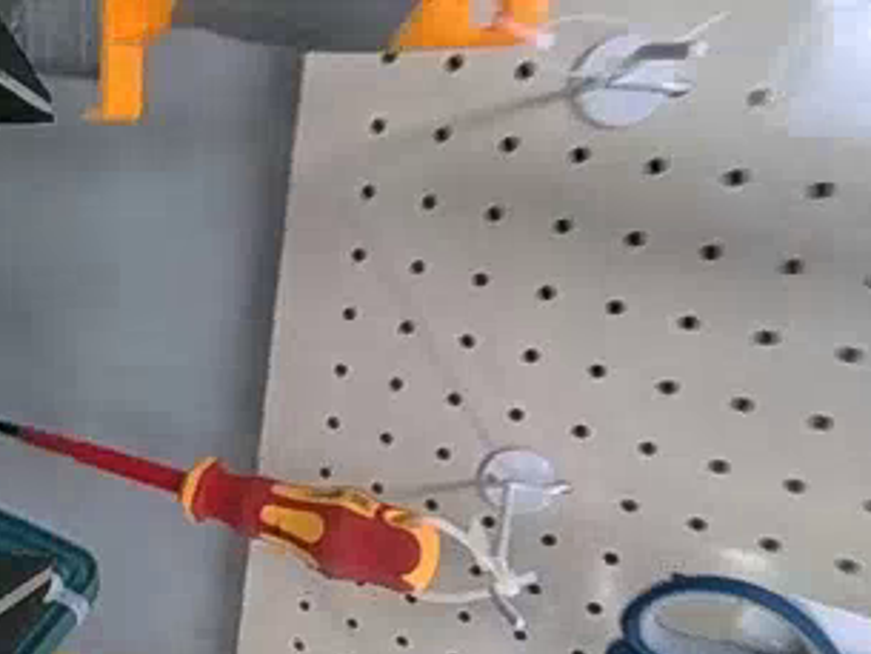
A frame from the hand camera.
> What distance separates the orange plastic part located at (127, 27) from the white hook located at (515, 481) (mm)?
~247 mm
